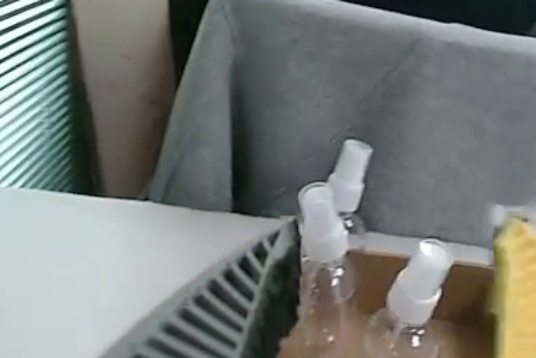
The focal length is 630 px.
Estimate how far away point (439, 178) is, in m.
0.552
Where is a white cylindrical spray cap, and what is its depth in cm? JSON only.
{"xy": [324, 236], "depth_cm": 34.2}
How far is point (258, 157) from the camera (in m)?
0.610
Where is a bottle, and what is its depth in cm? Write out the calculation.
Location: (401, 346)
Opposite edges: (369, 325), (432, 335)
Size in pixels = √((432 − 369)² + (335 − 325)²) = 64 px
Real size ≈ 3.4 cm
Depth = focal length × real size ÷ size in pixels = 630 × 3.4 ÷ 64 = 33.5 cm
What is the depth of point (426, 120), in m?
0.540
